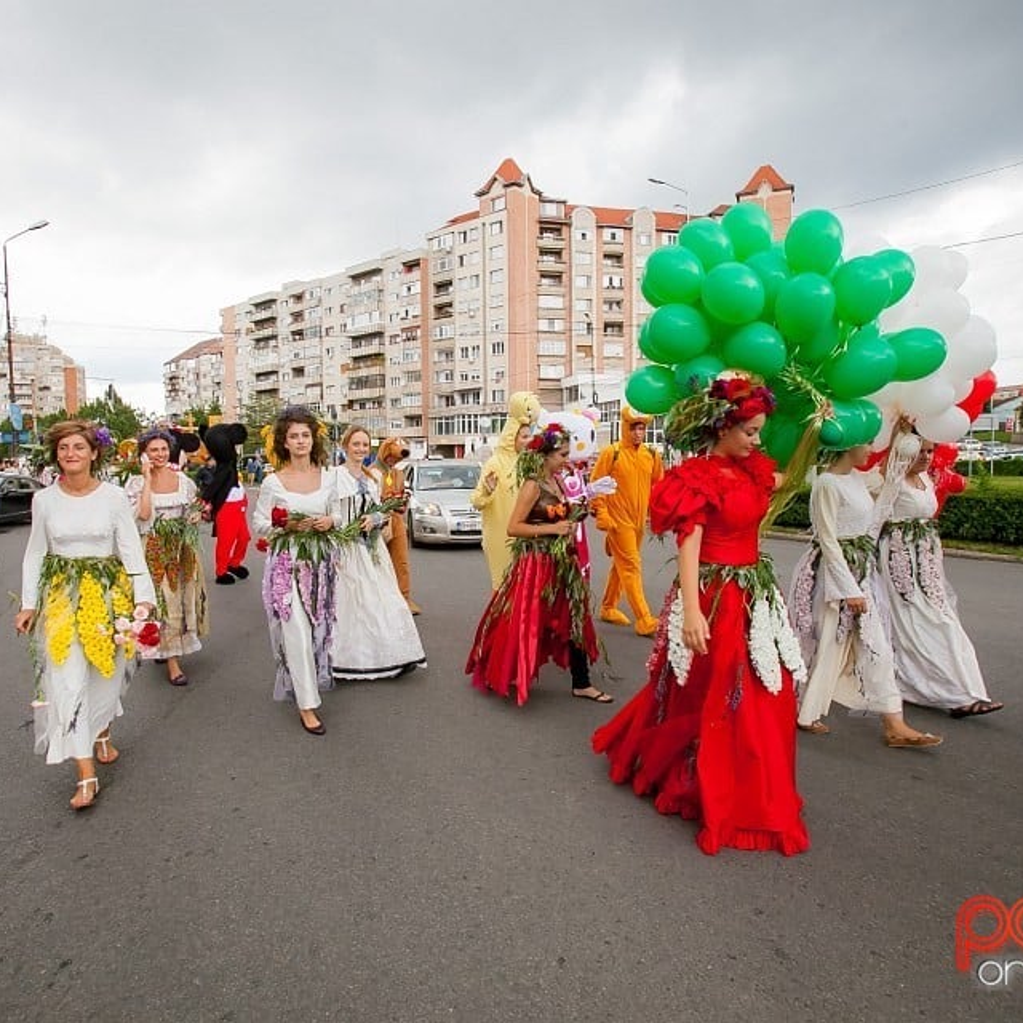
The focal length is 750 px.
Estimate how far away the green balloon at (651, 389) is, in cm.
398.0
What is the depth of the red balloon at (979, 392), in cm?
474.6
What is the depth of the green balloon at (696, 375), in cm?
372.7
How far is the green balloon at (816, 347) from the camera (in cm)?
358.0
